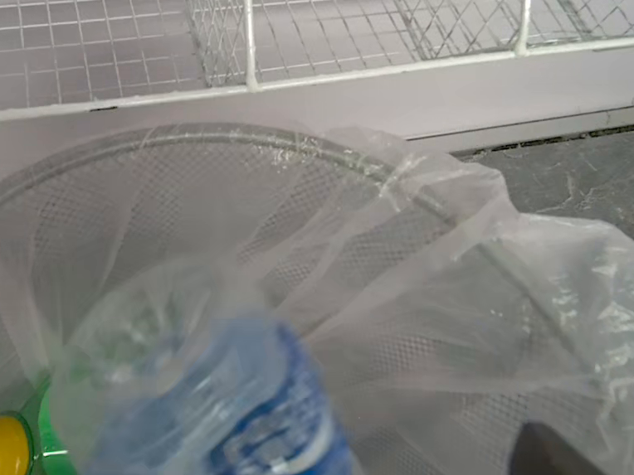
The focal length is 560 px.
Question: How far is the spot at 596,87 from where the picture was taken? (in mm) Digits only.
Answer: 656

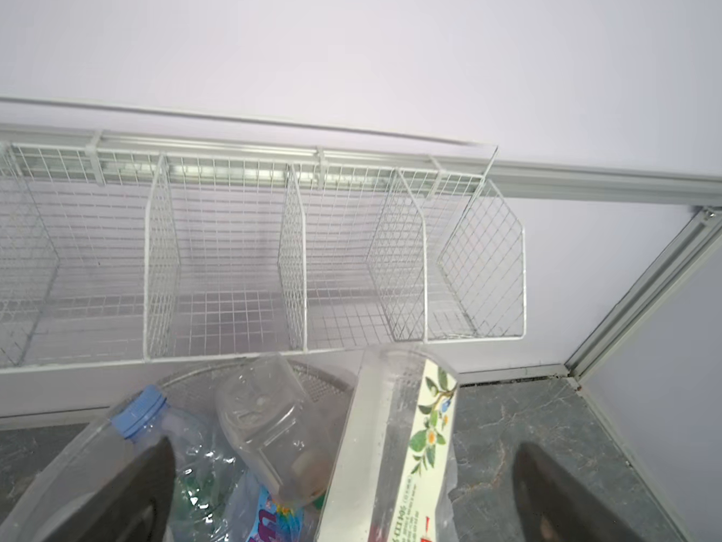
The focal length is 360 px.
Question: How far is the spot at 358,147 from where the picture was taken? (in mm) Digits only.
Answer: 376

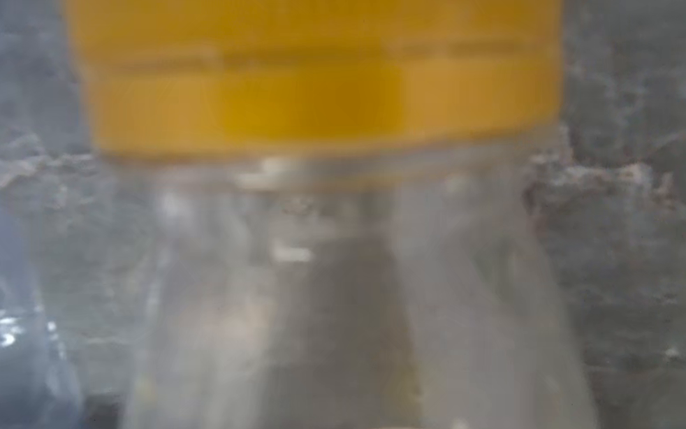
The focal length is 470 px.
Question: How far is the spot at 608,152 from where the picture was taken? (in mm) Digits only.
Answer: 70

